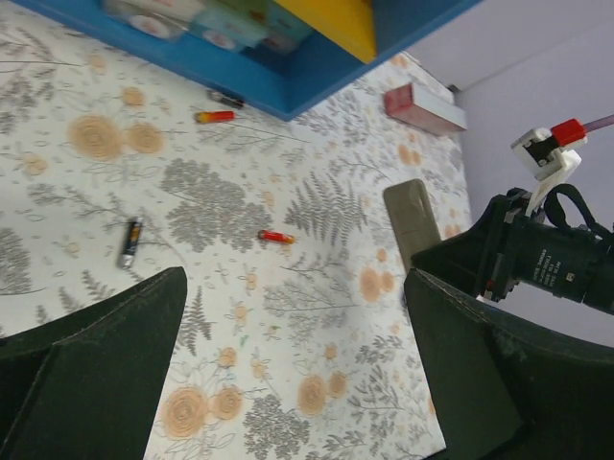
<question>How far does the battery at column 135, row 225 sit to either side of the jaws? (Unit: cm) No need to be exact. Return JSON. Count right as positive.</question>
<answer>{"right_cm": -13}</answer>
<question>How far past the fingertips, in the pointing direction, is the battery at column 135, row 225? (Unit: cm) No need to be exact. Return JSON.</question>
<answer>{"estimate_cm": 12}</answer>
